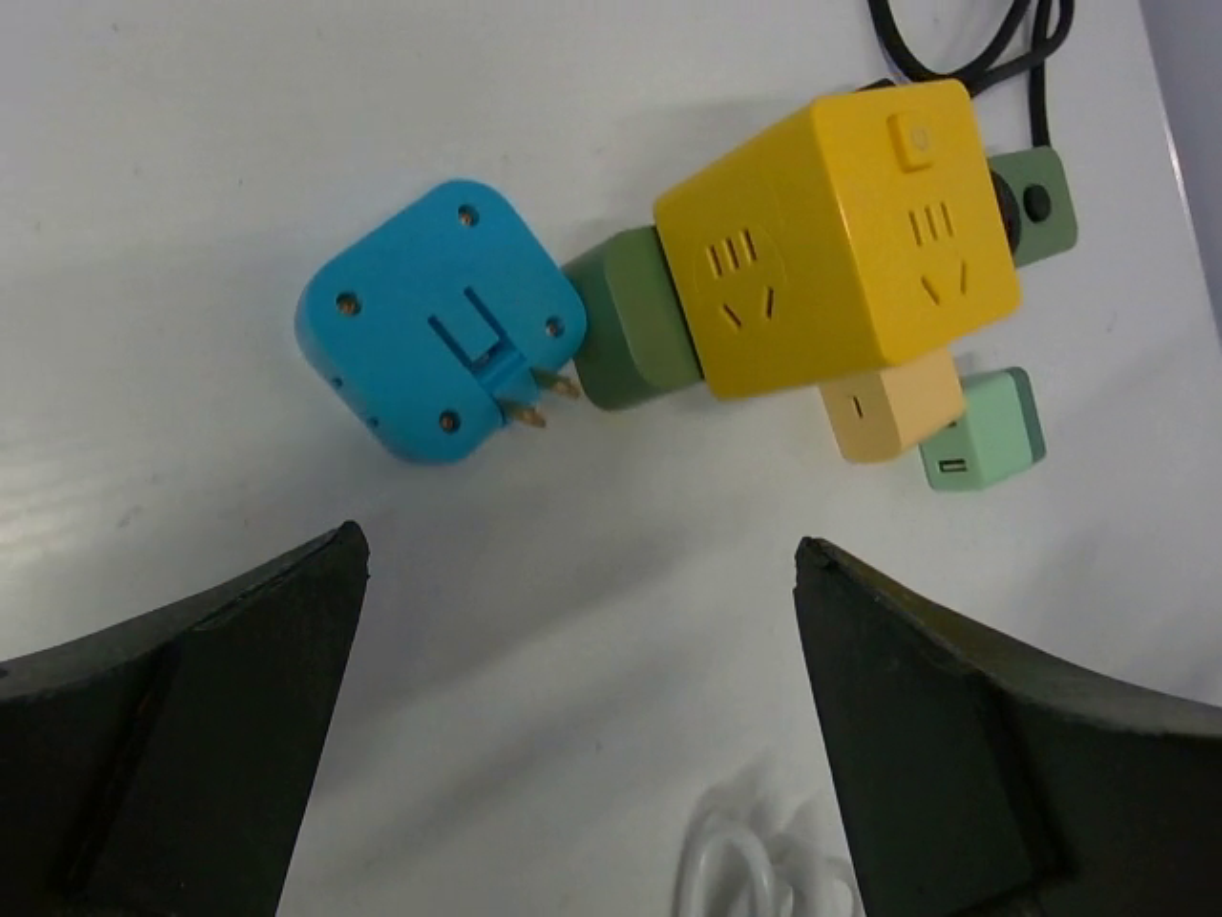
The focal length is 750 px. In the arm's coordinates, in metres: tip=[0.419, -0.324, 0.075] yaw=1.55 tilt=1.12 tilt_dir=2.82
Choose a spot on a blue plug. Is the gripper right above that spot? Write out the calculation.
Blue plug: at (440, 319)
Where the gripper would land: (471, 558)
Gap right in the picture ≈ -0.017 m
Gap up in the picture ≈ 0.058 m
Picture right, in the arm's axes = (cos(yaw), sin(yaw)) = (cos(1.55), sin(1.55)) = (0.021, 1.000)
Picture up, in the arm's axes = (-sin(yaw), cos(yaw)) = (-1.000, 0.021)
Move = gap right · picture right + gap up · picture up = -0.017 · (0.021, 1.000) + 0.058 · (-1.000, 0.021) = (-0.058, -0.016) m
Goal = tip + move = (0.419, -0.324) + (-0.058, -0.016) = (0.361, -0.340) m
Length of the move = √((-0.058)² + (-0.016)²) = 0.060 m
Lined up (within 0.02 m)? 0.060 ≥ 0.02, so no
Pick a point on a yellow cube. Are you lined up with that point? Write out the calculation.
Yellow cube: at (831, 241)
Where the gripper would land: (471, 558)
Gap right in the picture ≈ 0.045 m
Gap up in the picture ≈ 0.066 m
Picture right, in the arm's axes = (cos(yaw), sin(yaw)) = (cos(1.55), sin(1.55)) = (0.021, 1.000)
Picture up, in the arm's axes = (-sin(yaw), cos(yaw)) = (-1.000, 0.021)
Move = gap right · picture right + gap up · picture up = 0.045 · (0.021, 1.000) + 0.066 · (-1.000, 0.021) = (-0.065, 0.046) m
Goal = tip + move = (0.419, -0.324) + (-0.065, 0.046) = (0.354, -0.278) m
Length of the move = √((-0.065)² + 0.046²) = 0.080 m
Lined up (within 0.02 m)? 0.080 ≥ 0.02, so no
